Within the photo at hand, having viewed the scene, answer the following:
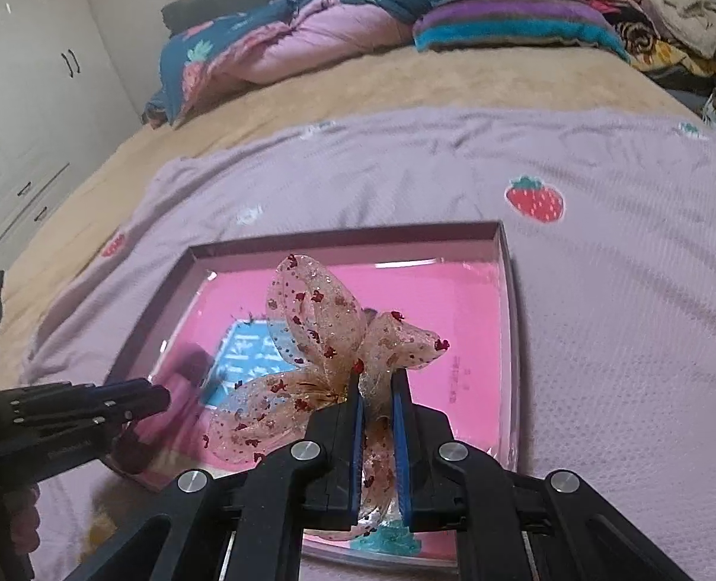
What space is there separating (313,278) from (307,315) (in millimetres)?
15

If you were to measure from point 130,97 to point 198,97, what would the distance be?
1.799 meters

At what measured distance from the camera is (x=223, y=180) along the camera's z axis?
0.502m

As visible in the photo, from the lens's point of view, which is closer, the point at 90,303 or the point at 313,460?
the point at 313,460

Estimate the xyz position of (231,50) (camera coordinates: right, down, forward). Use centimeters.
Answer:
(-41.2, -76.0, 92.1)

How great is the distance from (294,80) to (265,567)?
3.921 ft

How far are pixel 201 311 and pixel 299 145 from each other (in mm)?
304

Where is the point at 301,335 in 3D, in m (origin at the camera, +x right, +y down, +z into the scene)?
(-0.022, 0.018, 0.142)

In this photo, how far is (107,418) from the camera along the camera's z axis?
0.511 feet

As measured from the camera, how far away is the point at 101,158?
1.967m

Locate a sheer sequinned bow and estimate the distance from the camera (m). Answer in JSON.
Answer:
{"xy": [321, 327], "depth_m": 0.139}

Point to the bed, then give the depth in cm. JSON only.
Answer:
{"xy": [440, 79], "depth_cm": 64.4}

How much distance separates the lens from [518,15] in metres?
0.699

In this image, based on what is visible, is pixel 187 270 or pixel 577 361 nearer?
pixel 577 361

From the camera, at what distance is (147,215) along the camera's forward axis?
488mm

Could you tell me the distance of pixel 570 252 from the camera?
0.249 m

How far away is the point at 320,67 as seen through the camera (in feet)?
3.349

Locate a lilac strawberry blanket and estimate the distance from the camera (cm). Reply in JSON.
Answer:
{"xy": [647, 256], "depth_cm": 21.9}

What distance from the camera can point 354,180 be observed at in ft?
1.323

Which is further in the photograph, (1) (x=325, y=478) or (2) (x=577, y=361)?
(2) (x=577, y=361)
